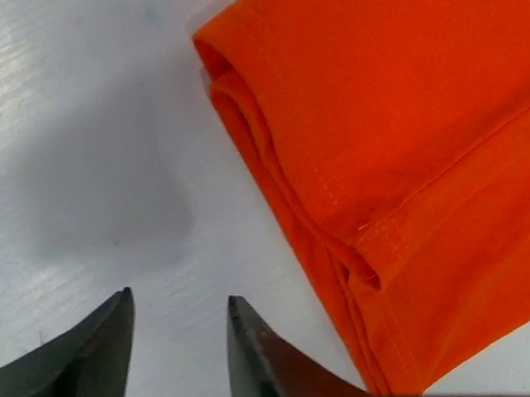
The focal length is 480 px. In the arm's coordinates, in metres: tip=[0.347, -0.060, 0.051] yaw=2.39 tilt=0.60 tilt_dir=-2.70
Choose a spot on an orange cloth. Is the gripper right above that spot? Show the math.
Orange cloth: at (399, 97)
Spot straight below the gripper: (157, 260)
Error right in the picture ≈ 0.092 m
Error up in the picture ≈ 0.063 m
Picture right, in the arm's axes = (cos(yaw), sin(yaw)) = (cos(2.39), sin(2.39)) = (-0.731, 0.683)
Picture up, in the arm's axes = (-sin(yaw), cos(yaw)) = (-0.683, -0.731)
Move = error right × picture right + error up × picture up = 0.092 × (-0.731, 0.683) + 0.063 × (-0.683, -0.731) = (-0.110, 0.017) m
Target = tip + move = (0.347, -0.060) + (-0.110, 0.017) = (0.237, -0.043) m
Length of the move = √((-0.110)² + 0.017²) = 0.111 m
Lined up (within 0.02 m)? 0.111 ≥ 0.02, so no
